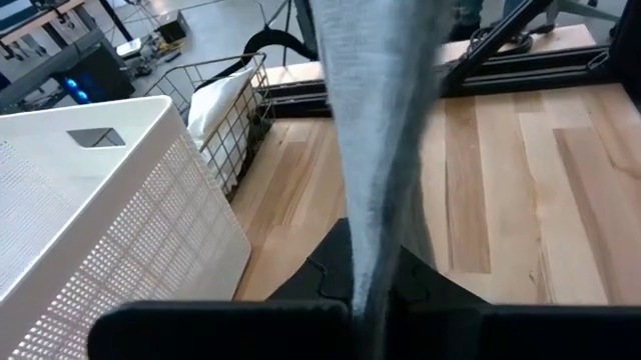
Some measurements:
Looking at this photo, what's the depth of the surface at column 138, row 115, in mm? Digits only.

308

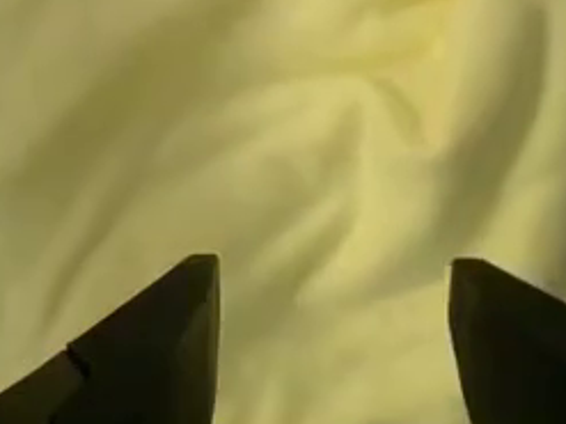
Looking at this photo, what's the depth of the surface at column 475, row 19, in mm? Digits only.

145

